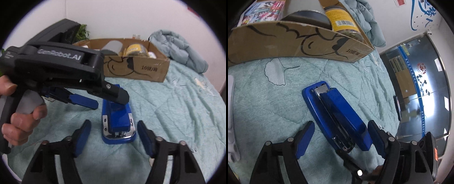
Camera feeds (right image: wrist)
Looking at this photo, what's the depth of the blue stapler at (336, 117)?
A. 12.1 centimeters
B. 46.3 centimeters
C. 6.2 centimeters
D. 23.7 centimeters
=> A.
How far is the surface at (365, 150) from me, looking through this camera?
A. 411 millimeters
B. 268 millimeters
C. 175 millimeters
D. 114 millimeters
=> D.
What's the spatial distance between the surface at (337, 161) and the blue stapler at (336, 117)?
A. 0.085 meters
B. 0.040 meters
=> A.
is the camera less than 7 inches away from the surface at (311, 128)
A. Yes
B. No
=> A.
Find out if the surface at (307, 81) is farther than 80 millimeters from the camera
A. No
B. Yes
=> B.
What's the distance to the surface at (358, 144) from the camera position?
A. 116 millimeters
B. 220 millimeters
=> A.
